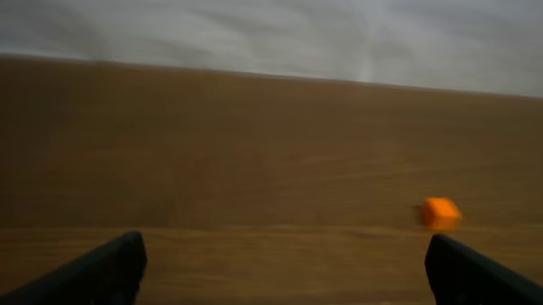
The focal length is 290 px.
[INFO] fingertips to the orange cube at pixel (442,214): 29.5 cm
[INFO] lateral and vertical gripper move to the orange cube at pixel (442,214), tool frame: right 16.7 cm, down 14.3 cm
